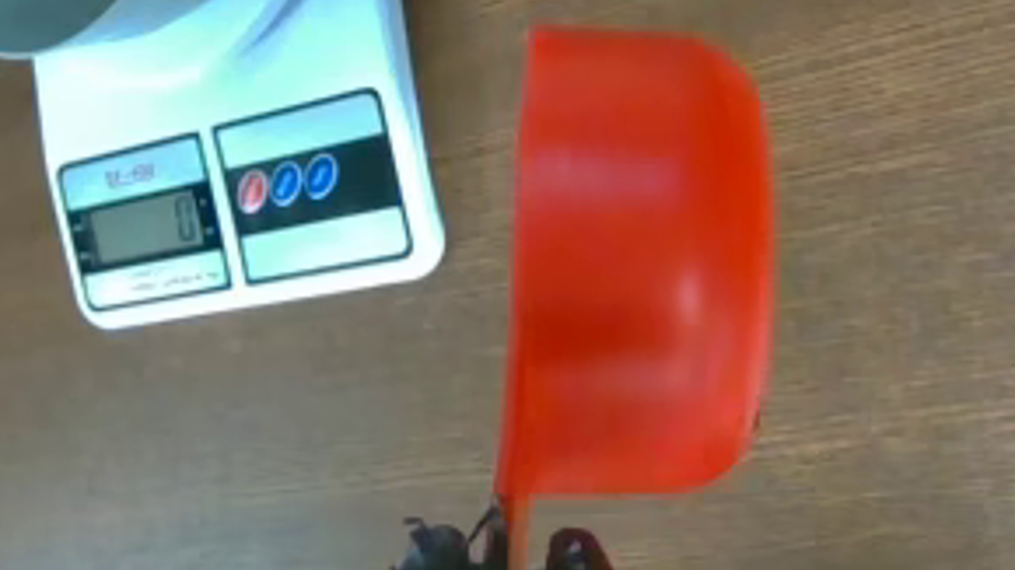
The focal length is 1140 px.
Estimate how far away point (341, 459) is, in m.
0.39
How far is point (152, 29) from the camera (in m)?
0.36
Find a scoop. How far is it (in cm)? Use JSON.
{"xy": [649, 194], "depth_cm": 9.6}
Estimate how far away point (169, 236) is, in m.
0.40
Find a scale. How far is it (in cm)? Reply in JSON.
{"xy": [236, 141], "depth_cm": 38.8}
